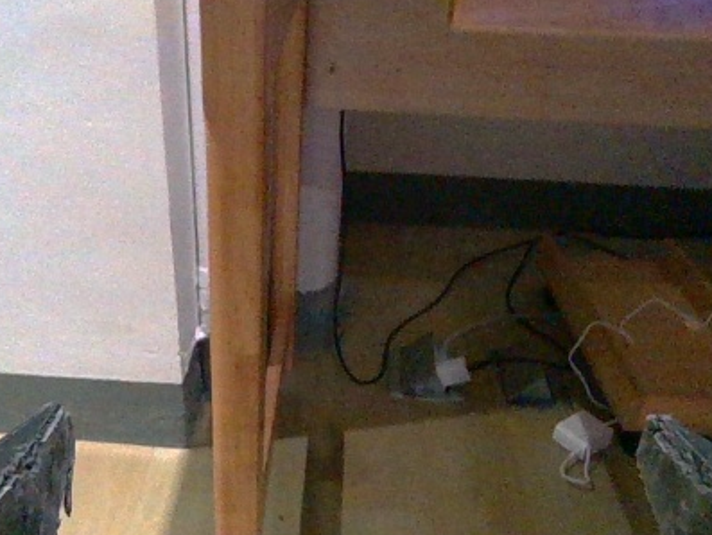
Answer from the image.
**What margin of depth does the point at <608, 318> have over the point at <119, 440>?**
About 24.5 cm.

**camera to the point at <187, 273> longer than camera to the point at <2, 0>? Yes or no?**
Yes.

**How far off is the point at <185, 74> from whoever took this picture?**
About 75.6 cm.

